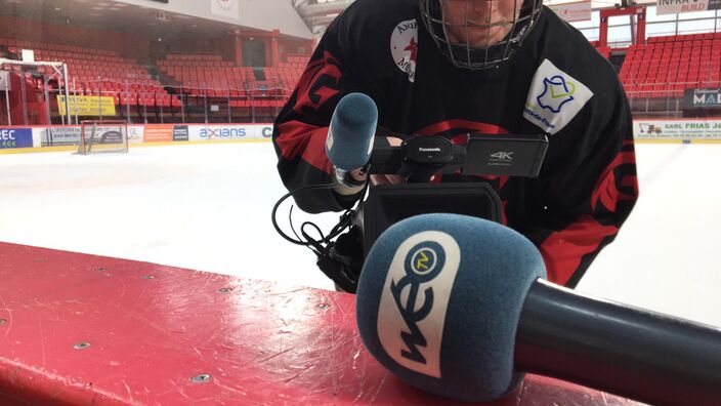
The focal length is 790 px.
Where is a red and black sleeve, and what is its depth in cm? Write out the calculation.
Location: (317, 114)
Edges: (299, 206), (350, 7)
Size in pixels = √((350 − 299)² + (206 − 7)²) = 205 px
True size ≈ 39.6 cm
Depth = focal length × true size / size in pixels = 790 × 39.6 / 205 = 152.6 cm
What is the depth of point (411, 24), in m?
1.552
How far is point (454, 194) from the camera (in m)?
1.177
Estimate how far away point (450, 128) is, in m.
1.565
